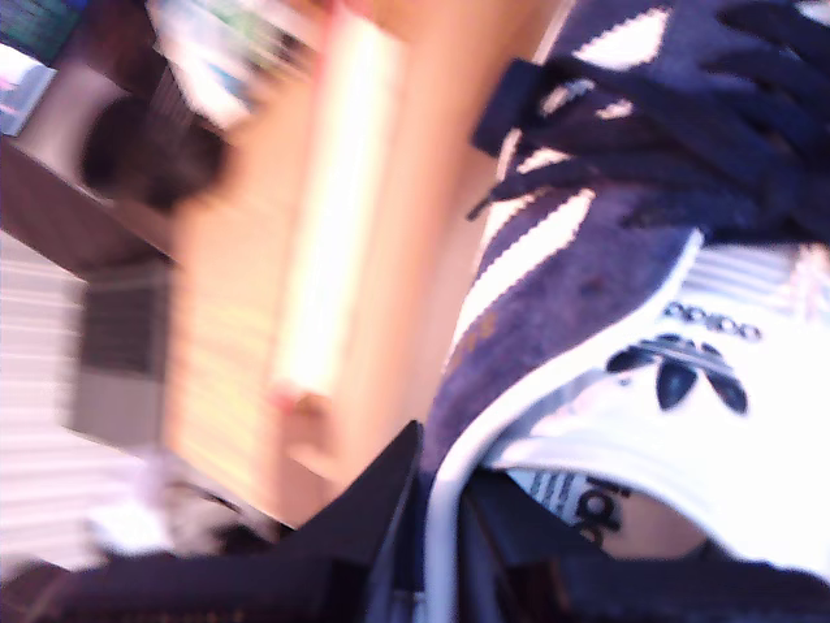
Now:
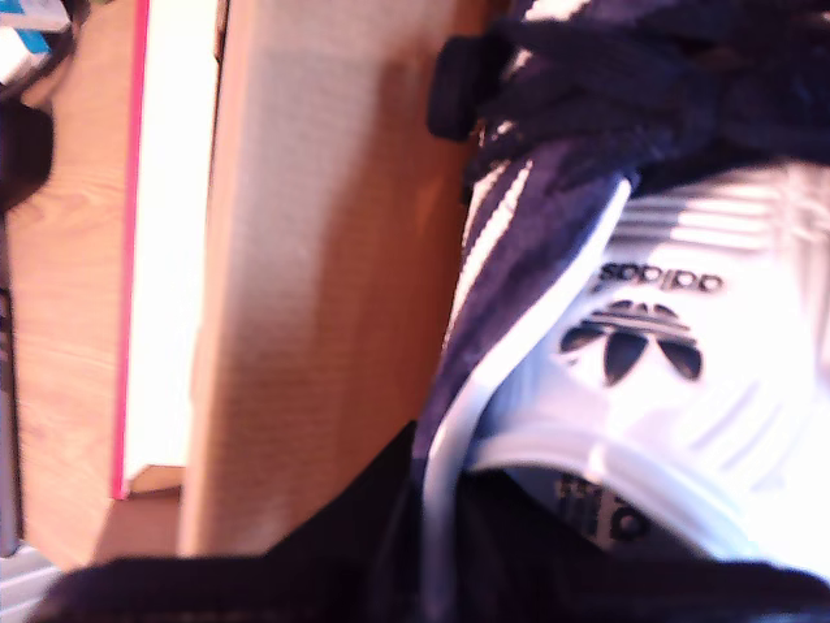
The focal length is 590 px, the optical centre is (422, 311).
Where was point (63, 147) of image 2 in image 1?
[237, 166]
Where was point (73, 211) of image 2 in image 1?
[238, 212]
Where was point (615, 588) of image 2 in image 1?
on the gripper
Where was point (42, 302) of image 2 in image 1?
[198, 272]
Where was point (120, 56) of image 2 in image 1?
[296, 114]
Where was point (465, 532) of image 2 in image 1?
on the gripper
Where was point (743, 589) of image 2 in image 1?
on the gripper
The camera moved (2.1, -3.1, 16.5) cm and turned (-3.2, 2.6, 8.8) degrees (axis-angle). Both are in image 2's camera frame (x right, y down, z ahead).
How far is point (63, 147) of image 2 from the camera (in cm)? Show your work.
Match in image 1: (237, 166)
Lens distortion: small
With the camera's turn undone = (237, 166) rotated by (3.2, -2.6, -8.8) degrees = (181, 161)
Disparity in x = 181 - 63 = 118 px
Pixels from centre = 181 - 422 = -241 px
Depth = (focal length · move right - pixels from centre · move ahead) / disparity = (590 · 2.1 - (-241) · 16.5) / 118 = (1239 - (-3976.5)) / 118 = 5215.5 / 118 = 44.2 cm
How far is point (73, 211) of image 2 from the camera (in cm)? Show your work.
Match in image 1: (238, 212)
Lens distortion: small
With the camera's turn undone = (238, 212) rotated by (3.2, -2.6, -8.8) degrees = (190, 208)
Disparity in x = 190 - 73 = 117 px
Pixels from centre = 190 - 422 = -232 px
Depth = (focal length · move right - pixels from centre · move ahead) / disparity = (590 · 2.1 - (-232) · 16.5) / 117 = (1239 - (-3828)) / 117 = 5067 / 117 = 43.3 cm
